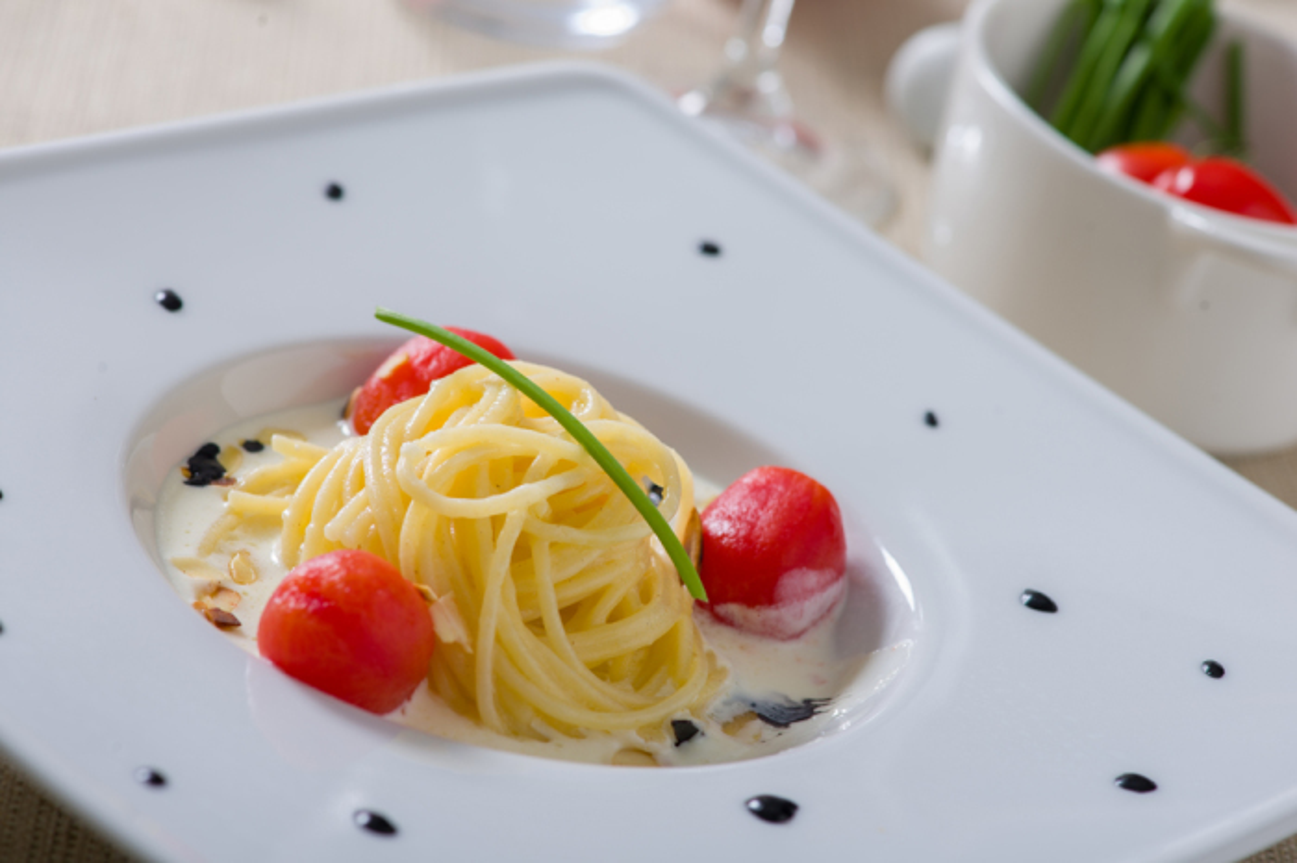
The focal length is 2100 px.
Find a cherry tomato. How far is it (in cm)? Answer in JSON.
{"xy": [349, 630], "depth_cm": 31.9}
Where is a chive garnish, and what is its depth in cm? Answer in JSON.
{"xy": [571, 428], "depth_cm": 33.9}
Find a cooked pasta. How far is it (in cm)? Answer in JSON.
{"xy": [510, 552], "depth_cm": 35.1}
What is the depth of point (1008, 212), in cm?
46.3
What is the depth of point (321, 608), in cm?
32.1
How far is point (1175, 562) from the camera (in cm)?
37.6
